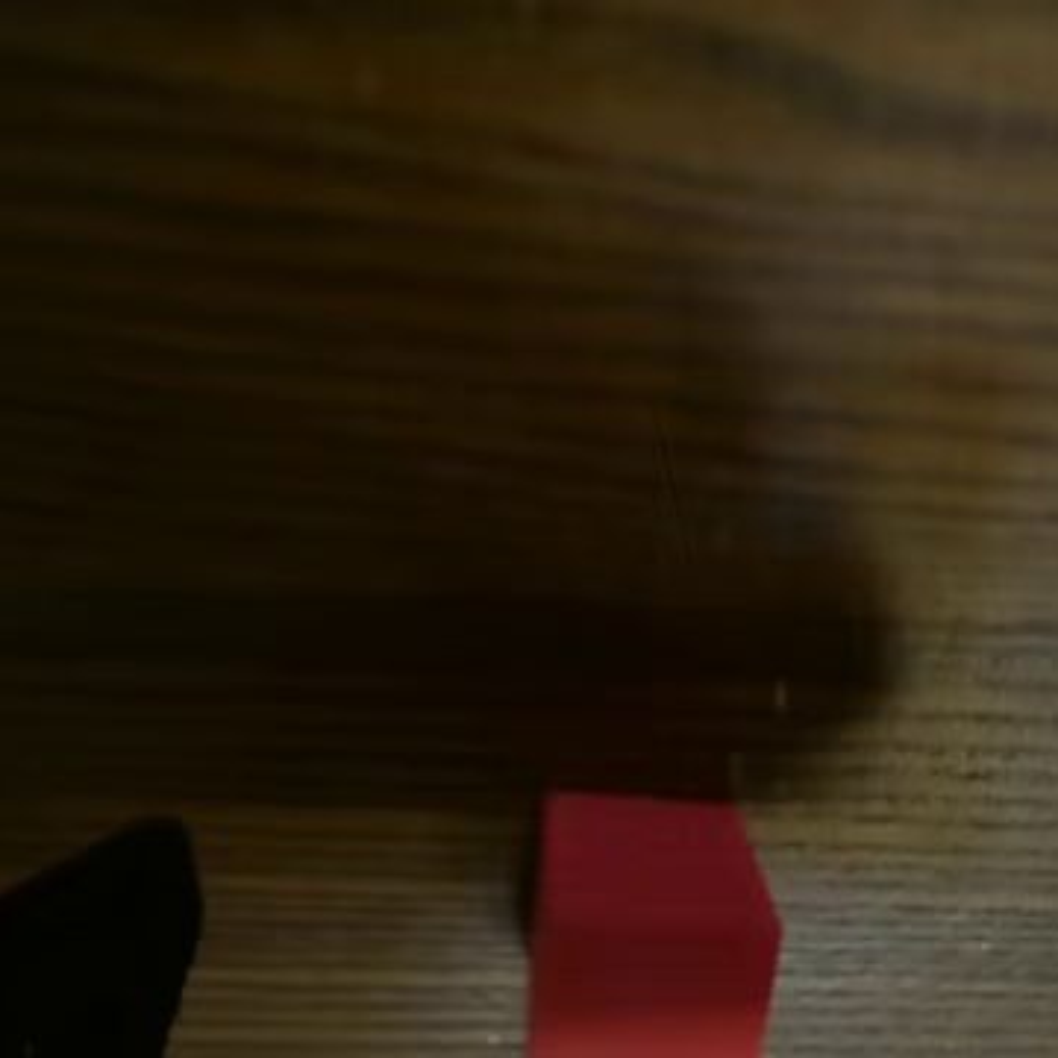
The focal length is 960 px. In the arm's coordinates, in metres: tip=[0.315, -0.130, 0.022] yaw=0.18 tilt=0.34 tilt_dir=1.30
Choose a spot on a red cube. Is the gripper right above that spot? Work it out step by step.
Red cube: at (656, 912)
Going straight down, the gripper lands at: (612, 759)
Error right in the picture ≈ 0.004 m
Error up in the picture ≈ -0.008 m
Picture right, in the arm's axes = (cos(yaw), sin(yaw)) = (cos(0.18), sin(0.18)) = (0.984, 0.179)
Picture up, in the arm's axes = (-sin(yaw), cos(yaw)) = (-0.179, 0.984)
Move = error right × picture right + error up × picture up = 0.004 × (0.984, 0.179) + (-0.008) × (-0.179, 0.984) = (0.005, -0.007) m
Target = tip + move = (0.315, -0.130) + (0.005, -0.007) = (0.320, -0.137) m
Length of the move = √(0.005² + (-0.007)²) = 0.009 m
Lined up (within 0.02 m)? 0.009 < 0.02, so yes
